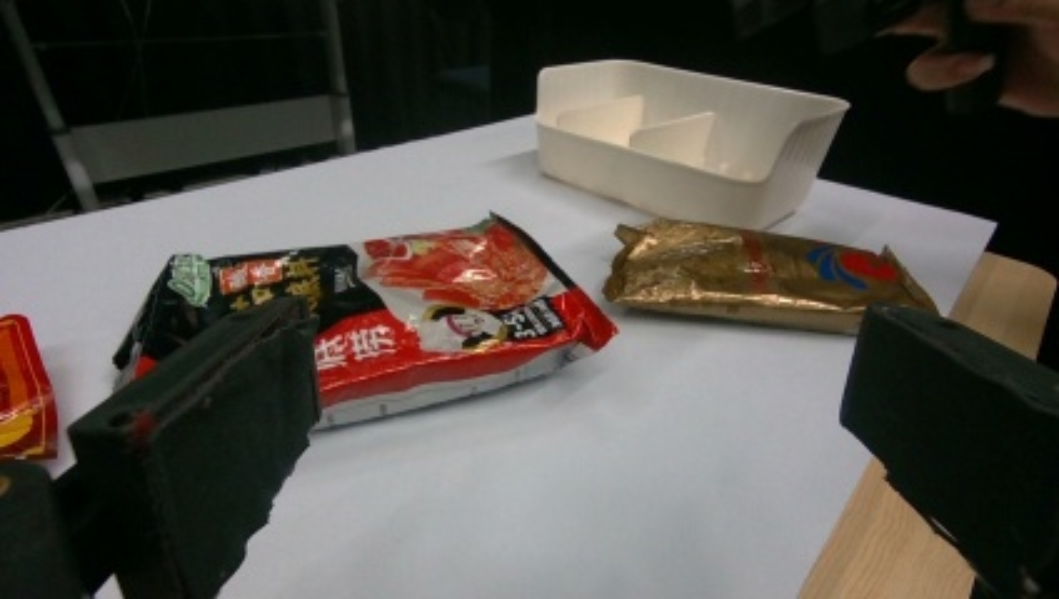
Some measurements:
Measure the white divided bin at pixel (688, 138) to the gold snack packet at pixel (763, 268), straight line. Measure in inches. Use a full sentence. The distance of the white divided bin at pixel (688, 138) from the gold snack packet at pixel (763, 268) is about 8.2 in.
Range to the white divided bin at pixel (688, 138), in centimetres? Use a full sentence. From where the picture was taken, the white divided bin at pixel (688, 138) is about 48.7 cm away.
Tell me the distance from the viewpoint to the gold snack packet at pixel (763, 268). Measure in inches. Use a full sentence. The gold snack packet at pixel (763, 268) is at a depth of 12.6 in.
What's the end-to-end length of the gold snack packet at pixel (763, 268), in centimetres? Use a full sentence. Taking its longest dimension, the gold snack packet at pixel (763, 268) measures about 18.5 cm.
